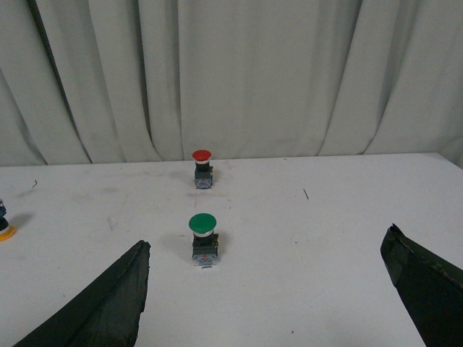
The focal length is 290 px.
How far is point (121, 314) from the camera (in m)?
0.08
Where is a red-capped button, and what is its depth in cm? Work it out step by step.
Location: (203, 155)
Endpoints: (192, 155), (210, 155)
Size in pixels = 210 - 192 = 18 px
Actual size ≈ 3.6 cm
Depth = focal length × actual size / size in pixels = 290 × 3.6 / 18 = 58.0 cm
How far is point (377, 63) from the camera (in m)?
0.59
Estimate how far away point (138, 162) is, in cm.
71.1
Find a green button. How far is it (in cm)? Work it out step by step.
Location: (201, 223)
Endpoints: (189, 223), (215, 223)
Size in pixels = 215 - 189 = 26 px
Actual size ≈ 3.7 cm
Depth = focal length × actual size / size in pixels = 290 × 3.7 / 26 = 41.3 cm
